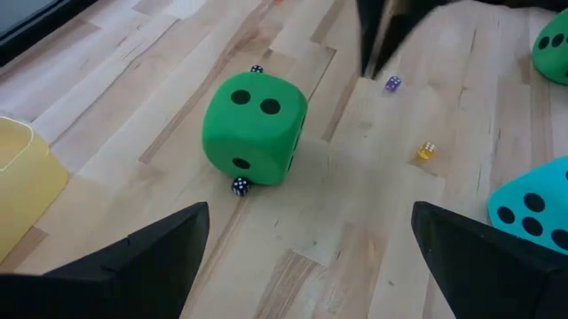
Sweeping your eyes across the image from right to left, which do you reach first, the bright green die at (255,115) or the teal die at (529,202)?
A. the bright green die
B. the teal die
B. the teal die

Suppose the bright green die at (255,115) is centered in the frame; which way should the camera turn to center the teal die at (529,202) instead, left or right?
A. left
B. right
B. right

